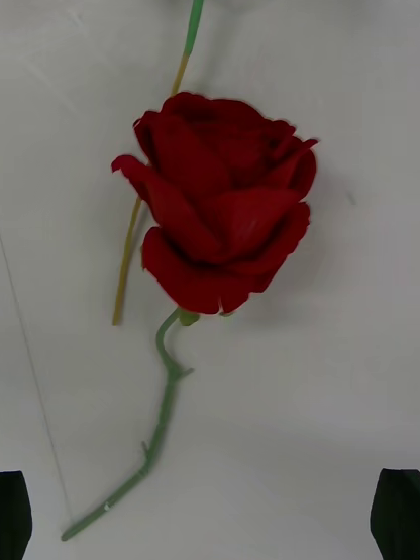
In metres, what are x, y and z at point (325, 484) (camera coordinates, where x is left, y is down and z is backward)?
(-0.068, 0.122, -0.235)

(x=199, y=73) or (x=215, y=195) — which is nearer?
(x=215, y=195)

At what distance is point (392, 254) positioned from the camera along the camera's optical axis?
0.644 ft

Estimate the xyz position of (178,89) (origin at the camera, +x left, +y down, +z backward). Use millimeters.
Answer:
(15, -91, -189)

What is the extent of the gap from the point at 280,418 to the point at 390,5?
0.675 ft

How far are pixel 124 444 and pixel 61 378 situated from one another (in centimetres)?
5.8

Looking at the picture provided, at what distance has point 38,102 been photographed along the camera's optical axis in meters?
0.198

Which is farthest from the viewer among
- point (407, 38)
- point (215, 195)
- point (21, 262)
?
point (21, 262)

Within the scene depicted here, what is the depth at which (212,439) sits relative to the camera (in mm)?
237

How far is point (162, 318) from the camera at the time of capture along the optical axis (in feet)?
0.722

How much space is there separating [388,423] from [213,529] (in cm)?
13.2

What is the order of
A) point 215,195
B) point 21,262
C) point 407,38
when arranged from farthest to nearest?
point 21,262
point 407,38
point 215,195

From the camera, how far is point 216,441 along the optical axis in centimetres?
23.7

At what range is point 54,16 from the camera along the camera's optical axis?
187 mm

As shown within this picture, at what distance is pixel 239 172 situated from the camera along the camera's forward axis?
0.453 ft

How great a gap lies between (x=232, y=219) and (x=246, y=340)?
0.096 meters

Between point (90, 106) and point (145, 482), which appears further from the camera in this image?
point (145, 482)

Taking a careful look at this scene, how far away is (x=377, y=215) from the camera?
0.193 metres

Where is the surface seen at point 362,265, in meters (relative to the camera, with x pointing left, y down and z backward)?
(-0.075, -0.007, -0.199)

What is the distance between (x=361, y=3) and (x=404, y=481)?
18.3 cm

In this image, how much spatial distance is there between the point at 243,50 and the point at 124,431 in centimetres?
21.9

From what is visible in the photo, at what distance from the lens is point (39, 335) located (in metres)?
0.233
